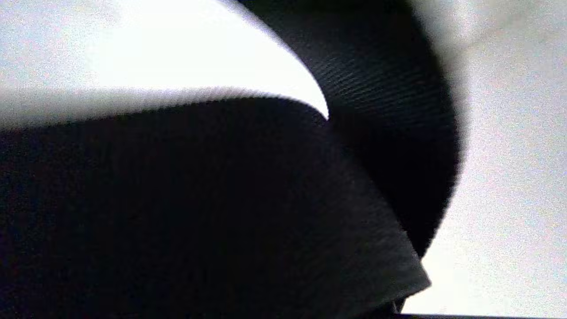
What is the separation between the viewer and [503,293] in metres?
0.430

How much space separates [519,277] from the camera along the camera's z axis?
0.423 metres

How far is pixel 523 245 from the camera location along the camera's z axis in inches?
16.85

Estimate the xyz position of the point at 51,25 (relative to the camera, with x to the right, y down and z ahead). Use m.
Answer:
(-0.246, -0.145, 0.301)

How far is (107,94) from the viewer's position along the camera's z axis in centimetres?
32.8

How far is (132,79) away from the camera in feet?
1.144

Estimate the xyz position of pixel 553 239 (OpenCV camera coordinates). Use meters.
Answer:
(0.385, 0.111, 0.408)

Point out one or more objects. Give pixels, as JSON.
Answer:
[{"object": "black webbing strap", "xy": [389, 133]}]

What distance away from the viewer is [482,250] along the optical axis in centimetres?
46.1

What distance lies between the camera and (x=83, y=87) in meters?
0.314
